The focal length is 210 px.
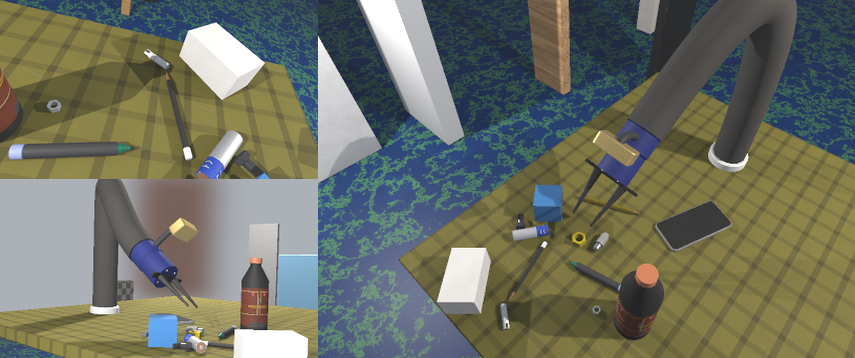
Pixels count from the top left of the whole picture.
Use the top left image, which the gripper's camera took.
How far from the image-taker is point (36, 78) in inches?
10.57

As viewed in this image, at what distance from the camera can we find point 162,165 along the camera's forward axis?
23.1cm

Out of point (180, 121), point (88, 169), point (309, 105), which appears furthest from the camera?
point (309, 105)

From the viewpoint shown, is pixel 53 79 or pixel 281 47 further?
pixel 281 47

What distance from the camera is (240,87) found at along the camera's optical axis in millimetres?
317

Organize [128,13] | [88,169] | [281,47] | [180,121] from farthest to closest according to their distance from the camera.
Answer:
[281,47] > [128,13] > [180,121] > [88,169]

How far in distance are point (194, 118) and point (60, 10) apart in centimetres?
142.5

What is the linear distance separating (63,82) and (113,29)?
0.438ft

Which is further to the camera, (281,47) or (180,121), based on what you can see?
(281,47)

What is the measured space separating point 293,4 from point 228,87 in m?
2.500

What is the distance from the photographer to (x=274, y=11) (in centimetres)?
201.8

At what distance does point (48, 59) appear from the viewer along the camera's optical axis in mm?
292

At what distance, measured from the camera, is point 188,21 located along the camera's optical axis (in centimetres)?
161.5

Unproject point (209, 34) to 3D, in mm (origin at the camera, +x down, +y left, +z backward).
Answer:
(-82, -75, -315)

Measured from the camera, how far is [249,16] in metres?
1.857

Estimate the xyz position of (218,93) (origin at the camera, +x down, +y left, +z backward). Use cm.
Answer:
(0.6, -8.7, -30.7)

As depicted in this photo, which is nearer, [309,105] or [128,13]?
[309,105]

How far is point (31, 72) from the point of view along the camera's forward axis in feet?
0.893

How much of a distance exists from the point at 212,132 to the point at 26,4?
154.7cm

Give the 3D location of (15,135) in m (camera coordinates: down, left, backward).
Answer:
(0.047, 0.149, -0.220)

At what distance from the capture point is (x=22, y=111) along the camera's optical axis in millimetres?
234

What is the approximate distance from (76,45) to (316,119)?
140.1cm

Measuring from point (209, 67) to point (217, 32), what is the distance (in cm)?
5.9
